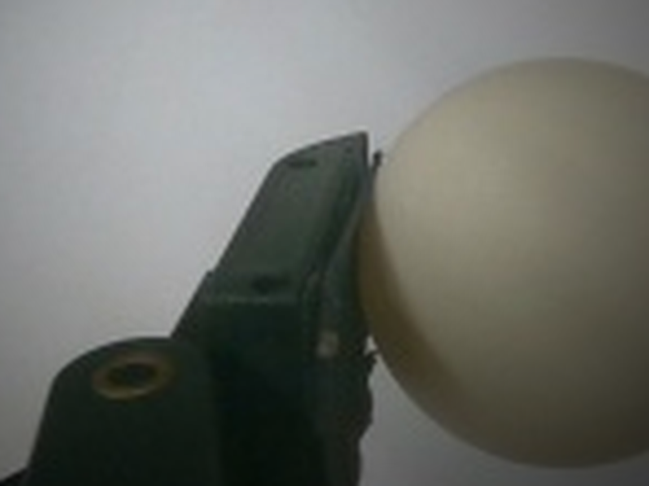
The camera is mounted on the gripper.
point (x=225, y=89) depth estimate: 26.1 centimeters.
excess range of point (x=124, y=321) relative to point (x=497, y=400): 15.2 centimeters.
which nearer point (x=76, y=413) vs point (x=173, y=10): Point (x=76, y=413).
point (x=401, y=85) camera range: 25.8 centimeters.
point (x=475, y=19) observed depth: 26.5 centimeters.
